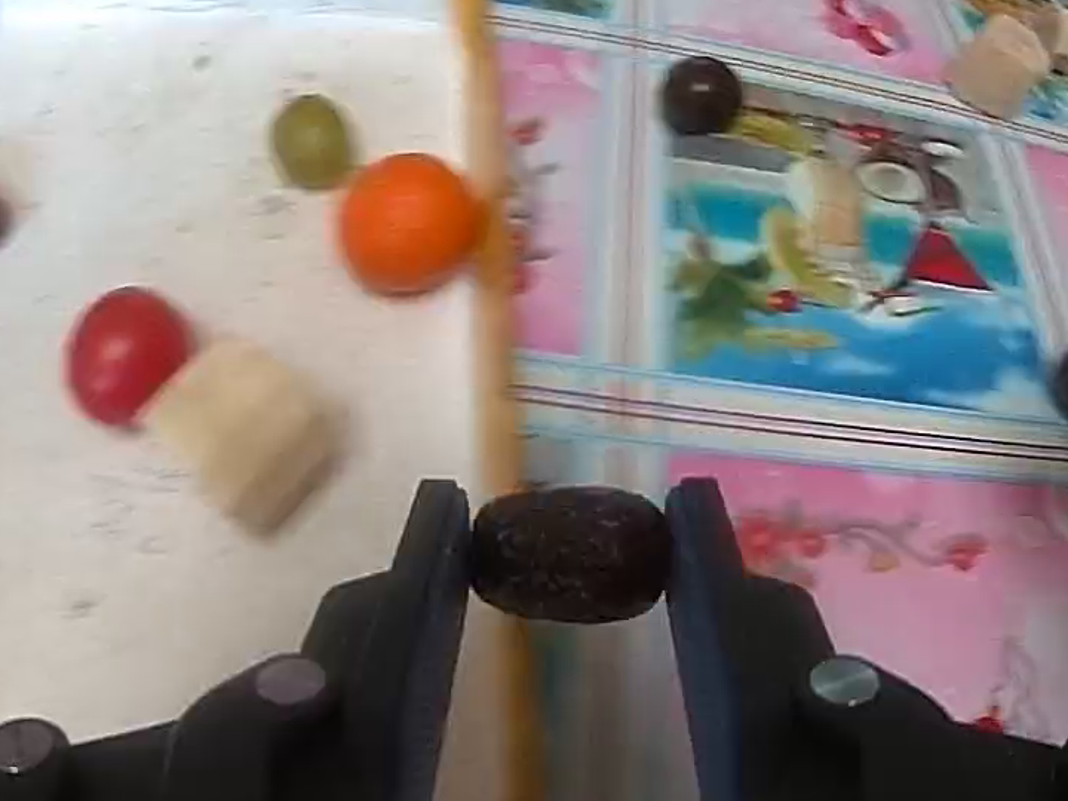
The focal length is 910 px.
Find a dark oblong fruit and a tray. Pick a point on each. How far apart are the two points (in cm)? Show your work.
Dark oblong fruit: at (568, 558), depth: about 11.4 cm
Tray: at (487, 169), depth: about 22.3 cm
Difference in the image plane: about 6.5 cm
Depth difference = 22.3 - 11.4 = 10.9 cm
Straight-line distance = sqrt(difference in the image plane^2 + depth difference^2) = sqrt(6.5^2 + 10.9^2) = 12.7 cm
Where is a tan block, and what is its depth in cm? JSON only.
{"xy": [249, 436], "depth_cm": 16.4}
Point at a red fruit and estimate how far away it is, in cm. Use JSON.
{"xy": [126, 355], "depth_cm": 18.0}
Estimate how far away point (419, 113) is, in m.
0.274
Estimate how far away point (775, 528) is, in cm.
20.6
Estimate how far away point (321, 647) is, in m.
0.084
